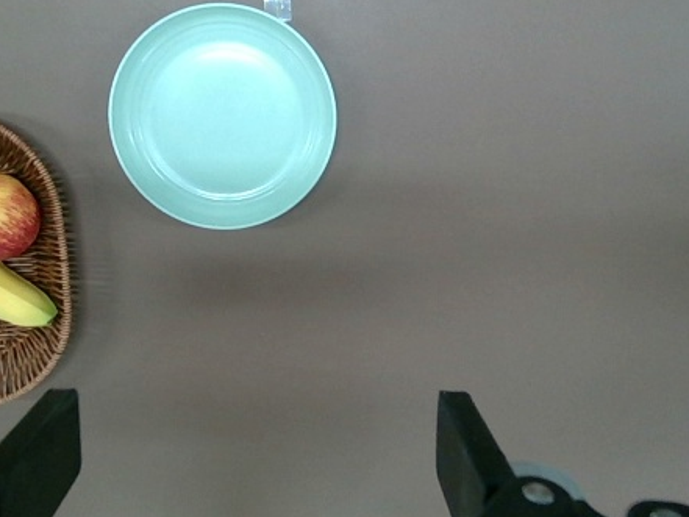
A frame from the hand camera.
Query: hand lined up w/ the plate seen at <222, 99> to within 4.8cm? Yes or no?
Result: No
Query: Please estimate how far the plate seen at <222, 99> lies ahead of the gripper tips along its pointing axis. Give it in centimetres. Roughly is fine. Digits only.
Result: 39
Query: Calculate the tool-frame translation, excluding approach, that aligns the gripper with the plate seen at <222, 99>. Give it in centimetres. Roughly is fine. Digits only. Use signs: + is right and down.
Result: -6, -10
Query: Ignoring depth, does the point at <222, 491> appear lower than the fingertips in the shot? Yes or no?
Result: Yes
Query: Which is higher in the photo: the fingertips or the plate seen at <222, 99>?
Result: The plate seen at <222, 99>
